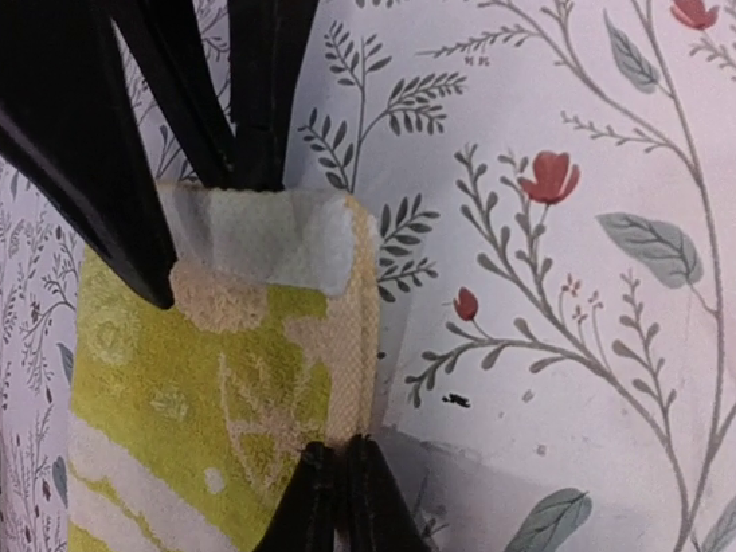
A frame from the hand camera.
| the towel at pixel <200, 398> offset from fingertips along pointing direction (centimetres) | 2.1 |
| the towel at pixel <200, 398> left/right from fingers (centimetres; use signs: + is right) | -3.8 |
